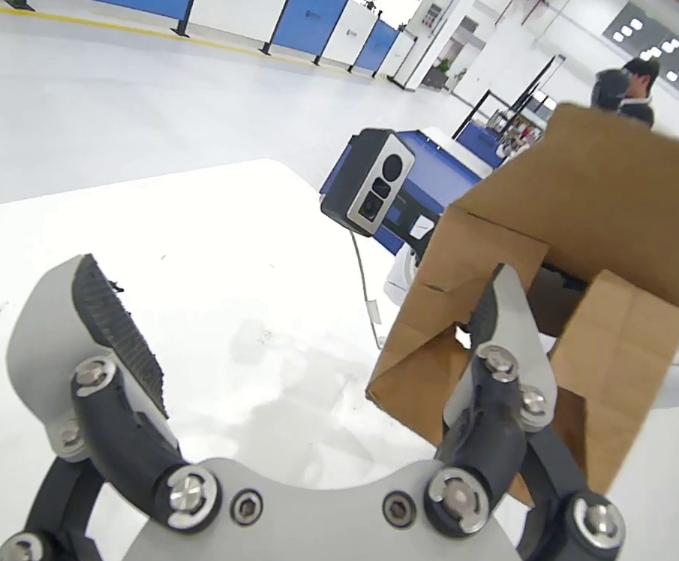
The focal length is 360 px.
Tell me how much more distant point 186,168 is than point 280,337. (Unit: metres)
1.32
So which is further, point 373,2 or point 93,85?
point 373,2
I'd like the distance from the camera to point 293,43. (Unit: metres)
4.34
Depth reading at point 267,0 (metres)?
3.60
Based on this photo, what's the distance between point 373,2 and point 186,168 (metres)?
4.92
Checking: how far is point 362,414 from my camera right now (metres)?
0.45
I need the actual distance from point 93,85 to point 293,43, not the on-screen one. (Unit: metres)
3.25
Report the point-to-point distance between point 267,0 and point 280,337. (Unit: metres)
4.47
